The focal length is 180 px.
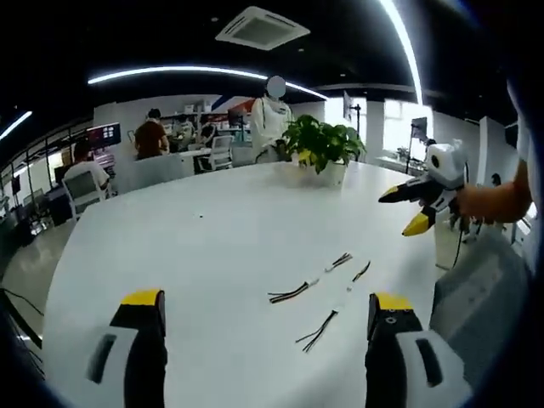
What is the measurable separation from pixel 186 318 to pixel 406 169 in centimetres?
337.1

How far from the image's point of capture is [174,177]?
3.240ft

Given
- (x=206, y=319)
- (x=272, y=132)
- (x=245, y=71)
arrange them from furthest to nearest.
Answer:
(x=245, y=71), (x=272, y=132), (x=206, y=319)

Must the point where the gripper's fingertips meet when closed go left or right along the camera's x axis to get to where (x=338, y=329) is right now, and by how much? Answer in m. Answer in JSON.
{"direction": "right", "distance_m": 0.096}

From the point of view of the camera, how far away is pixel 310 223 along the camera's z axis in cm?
46.9

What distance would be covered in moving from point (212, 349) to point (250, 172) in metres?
1.006

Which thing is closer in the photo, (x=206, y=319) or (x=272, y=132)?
(x=206, y=319)

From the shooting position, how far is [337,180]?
2.481 feet

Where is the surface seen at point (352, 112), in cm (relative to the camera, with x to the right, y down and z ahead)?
(110.8, -132.7, 193.3)

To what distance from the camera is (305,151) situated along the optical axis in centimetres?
70.6

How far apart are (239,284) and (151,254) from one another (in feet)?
0.710

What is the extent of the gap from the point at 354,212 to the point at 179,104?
582.5 centimetres

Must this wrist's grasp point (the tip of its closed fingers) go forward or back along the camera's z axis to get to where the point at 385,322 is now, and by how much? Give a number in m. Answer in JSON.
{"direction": "back", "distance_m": 0.063}

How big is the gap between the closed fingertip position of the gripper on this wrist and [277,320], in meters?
0.131

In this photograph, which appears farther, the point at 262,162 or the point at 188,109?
the point at 188,109

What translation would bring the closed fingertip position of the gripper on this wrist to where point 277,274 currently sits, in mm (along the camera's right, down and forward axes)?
(17, 57, 174)

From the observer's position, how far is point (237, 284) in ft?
0.897

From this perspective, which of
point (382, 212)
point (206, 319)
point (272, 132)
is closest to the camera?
point (206, 319)

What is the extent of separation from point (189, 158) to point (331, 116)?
15.990 feet

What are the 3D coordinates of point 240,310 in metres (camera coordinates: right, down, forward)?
(-0.041, 0.140, 0.226)

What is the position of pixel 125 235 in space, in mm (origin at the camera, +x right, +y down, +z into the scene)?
(-409, 65, 387)

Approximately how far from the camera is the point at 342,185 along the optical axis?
2.723 feet

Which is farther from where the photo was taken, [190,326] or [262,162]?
[262,162]

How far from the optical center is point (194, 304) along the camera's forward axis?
0.227m

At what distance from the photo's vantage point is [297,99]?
5.560 metres

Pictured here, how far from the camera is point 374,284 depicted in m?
0.259

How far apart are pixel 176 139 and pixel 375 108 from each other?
239.29 inches
